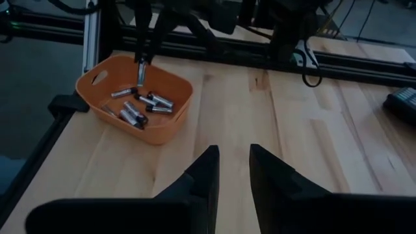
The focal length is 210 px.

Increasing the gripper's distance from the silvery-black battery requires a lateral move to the right.
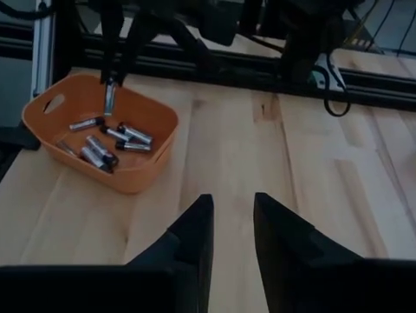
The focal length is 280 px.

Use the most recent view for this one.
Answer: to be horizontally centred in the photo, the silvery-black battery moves right.
